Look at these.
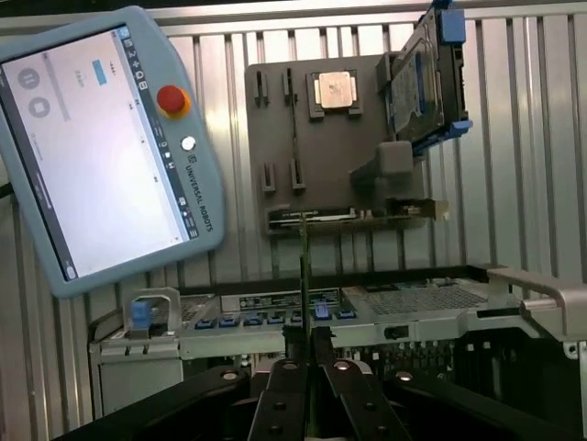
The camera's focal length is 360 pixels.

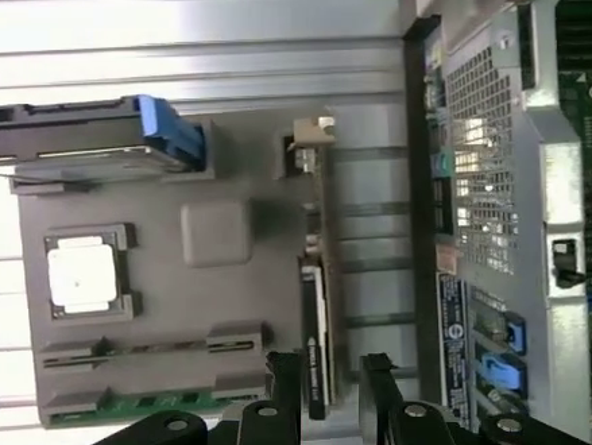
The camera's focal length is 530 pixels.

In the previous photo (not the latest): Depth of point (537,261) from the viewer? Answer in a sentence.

Point (537,261) lies at roughly 460 millimeters from the camera.

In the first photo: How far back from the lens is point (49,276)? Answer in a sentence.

The camera is separated from point (49,276) by 414 millimeters.

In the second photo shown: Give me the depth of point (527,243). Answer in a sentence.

Point (527,243) has a depth from the camera of 227 millimeters.

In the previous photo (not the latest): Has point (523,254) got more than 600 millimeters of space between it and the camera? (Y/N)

N

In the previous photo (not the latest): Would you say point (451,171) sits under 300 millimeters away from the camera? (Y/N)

N

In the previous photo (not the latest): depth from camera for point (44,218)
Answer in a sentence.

Along the camera's viewing axis, point (44,218) is 415 millimeters out.

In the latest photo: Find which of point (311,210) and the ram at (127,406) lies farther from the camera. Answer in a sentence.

Of point (311,210) and the ram at (127,406), the more distant from the viewpoint is the ram at (127,406).

